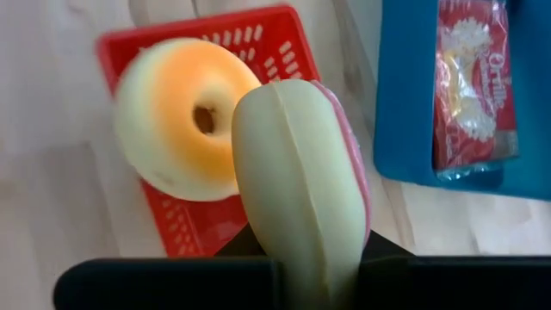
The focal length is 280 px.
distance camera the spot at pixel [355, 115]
26.9 centimetres
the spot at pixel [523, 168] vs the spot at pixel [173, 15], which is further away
the spot at pixel [523, 168]
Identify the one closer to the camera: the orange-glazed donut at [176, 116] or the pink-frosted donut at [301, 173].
the pink-frosted donut
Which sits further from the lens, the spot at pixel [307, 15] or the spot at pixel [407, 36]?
the spot at pixel [307, 15]
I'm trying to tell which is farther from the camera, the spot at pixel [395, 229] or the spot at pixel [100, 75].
the spot at pixel [395, 229]
